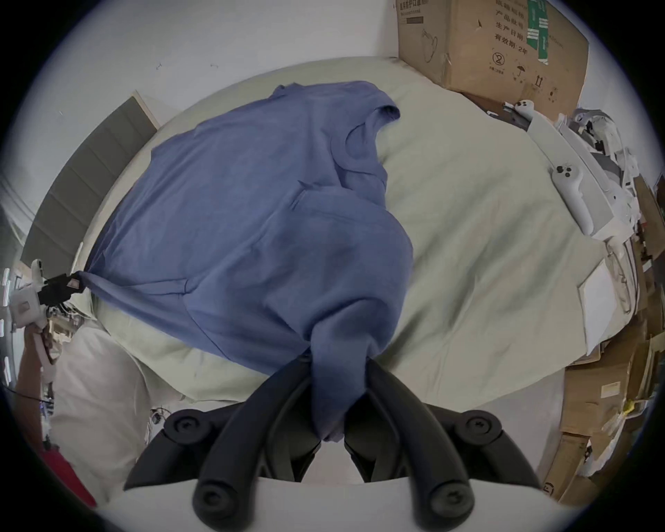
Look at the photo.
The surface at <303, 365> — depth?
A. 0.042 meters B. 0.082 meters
B

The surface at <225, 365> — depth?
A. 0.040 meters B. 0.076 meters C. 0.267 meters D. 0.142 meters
D

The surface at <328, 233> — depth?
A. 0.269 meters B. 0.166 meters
B

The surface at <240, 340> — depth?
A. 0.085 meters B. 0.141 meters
B

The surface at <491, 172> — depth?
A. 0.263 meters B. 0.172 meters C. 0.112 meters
B

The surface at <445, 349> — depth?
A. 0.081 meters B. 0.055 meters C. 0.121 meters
C

